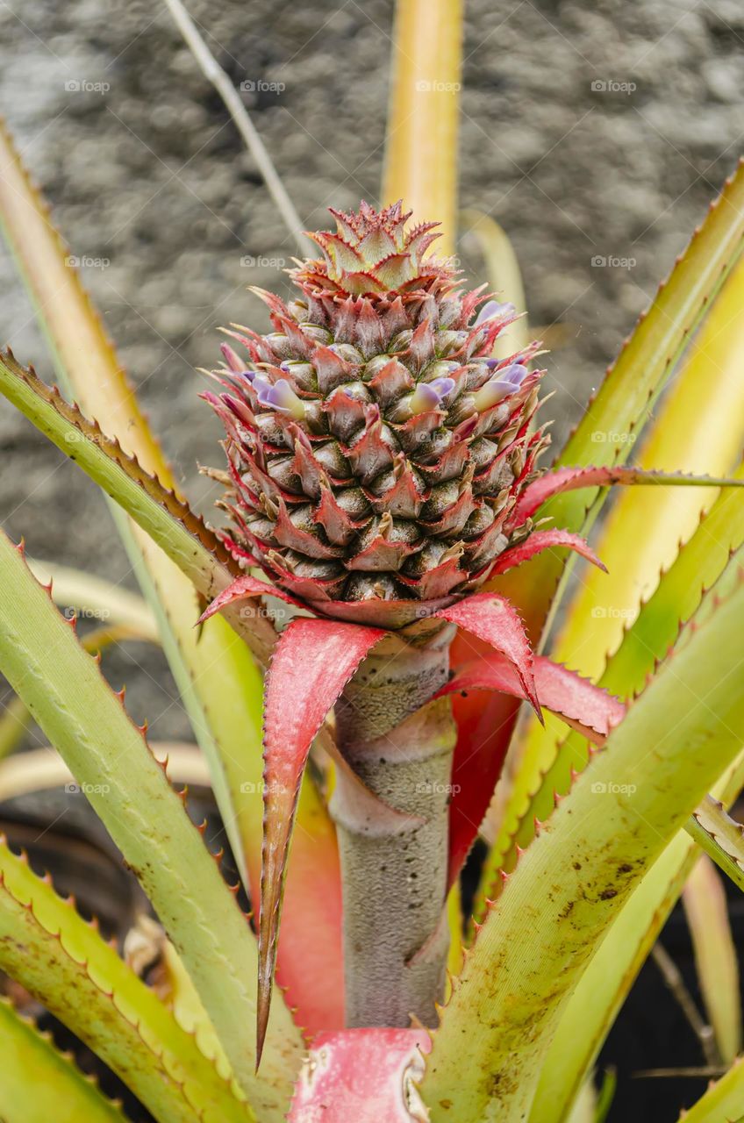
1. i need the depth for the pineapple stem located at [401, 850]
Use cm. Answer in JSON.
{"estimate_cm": 37.6}
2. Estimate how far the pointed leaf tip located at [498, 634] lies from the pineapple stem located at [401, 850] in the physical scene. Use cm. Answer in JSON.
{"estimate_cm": 9.9}
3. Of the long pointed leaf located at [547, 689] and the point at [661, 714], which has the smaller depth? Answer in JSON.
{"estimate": "point at [661, 714]"}
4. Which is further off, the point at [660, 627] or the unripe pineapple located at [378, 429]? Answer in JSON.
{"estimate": "point at [660, 627]"}
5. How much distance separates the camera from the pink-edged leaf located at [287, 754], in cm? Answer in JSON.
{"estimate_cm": 29.0}
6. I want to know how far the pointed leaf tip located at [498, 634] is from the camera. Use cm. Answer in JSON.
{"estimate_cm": 30.9}
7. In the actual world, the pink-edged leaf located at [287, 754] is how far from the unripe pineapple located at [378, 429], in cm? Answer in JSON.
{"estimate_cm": 8.8}
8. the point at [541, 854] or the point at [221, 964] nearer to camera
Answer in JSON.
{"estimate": "point at [541, 854]"}
